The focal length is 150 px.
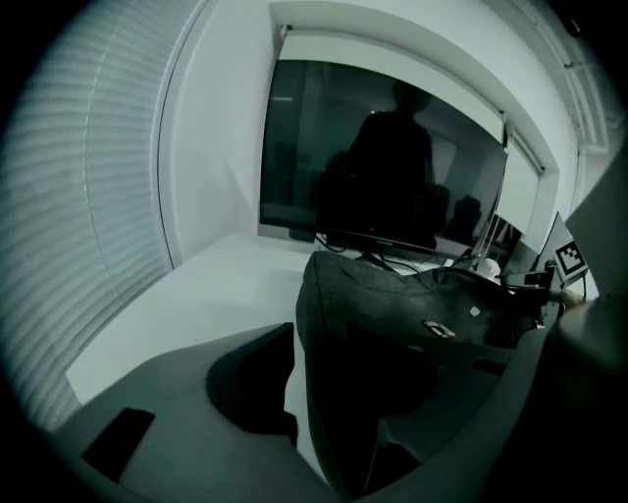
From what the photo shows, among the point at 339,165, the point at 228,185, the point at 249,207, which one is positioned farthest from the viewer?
the point at 249,207

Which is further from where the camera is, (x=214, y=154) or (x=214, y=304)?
(x=214, y=154)

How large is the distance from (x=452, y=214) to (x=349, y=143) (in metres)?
0.301

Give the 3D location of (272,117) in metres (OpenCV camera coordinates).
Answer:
(-0.085, -0.261, 0.224)

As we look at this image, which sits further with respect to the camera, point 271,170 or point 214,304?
point 271,170

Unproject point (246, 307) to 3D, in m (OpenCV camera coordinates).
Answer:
(-0.129, 0.106, 0.252)

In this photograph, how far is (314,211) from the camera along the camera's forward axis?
321mm

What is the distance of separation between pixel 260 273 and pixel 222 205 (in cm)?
30.0

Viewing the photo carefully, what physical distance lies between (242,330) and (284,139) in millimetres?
355

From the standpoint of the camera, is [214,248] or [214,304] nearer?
[214,304]

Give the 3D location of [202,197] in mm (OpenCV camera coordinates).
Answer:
(-327, -154, 353)

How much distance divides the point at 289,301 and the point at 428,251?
37.1 centimetres

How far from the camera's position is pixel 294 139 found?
24.6 cm

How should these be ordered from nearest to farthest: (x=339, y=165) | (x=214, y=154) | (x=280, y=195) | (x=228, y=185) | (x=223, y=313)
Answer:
(x=223, y=313) → (x=339, y=165) → (x=280, y=195) → (x=214, y=154) → (x=228, y=185)

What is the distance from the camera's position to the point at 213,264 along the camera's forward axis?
0.343 m

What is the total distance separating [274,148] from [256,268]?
279 mm

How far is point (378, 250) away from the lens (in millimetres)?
473

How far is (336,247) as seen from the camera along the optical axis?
1.618ft

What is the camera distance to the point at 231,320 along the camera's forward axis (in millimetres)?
221

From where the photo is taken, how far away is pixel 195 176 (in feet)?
1.002

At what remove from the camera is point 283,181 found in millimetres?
291

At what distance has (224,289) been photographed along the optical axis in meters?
0.280

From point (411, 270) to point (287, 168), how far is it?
1.594 ft
